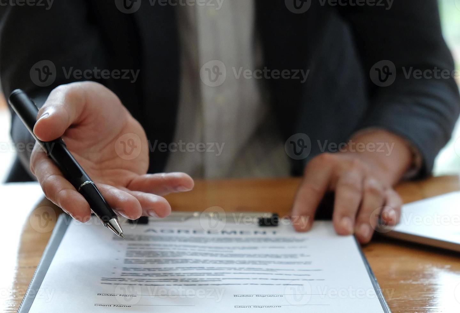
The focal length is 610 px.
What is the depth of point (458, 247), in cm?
45.8
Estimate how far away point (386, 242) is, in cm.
48.1
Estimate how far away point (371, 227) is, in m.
0.483
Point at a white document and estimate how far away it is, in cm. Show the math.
Pixel: (206, 268)
Endpoints: (49, 268), (366, 271)
Apparent size = √((366 − 49)² + (271 − 268)²) = 317 px
Real size ≈ 21.9 cm
Depth = focal length × real size ÷ apparent size = 610 × 21.9 ÷ 317 = 42.1 cm
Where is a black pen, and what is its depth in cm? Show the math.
Pixel: (66, 164)
Endpoints: (11, 93), (123, 236)
Apparent size = √((123 − 11)² + (236 − 93)²) = 182 px
Real size ≈ 12.0 cm
Depth = focal length × real size ÷ apparent size = 610 × 12.0 ÷ 182 = 40.2 cm
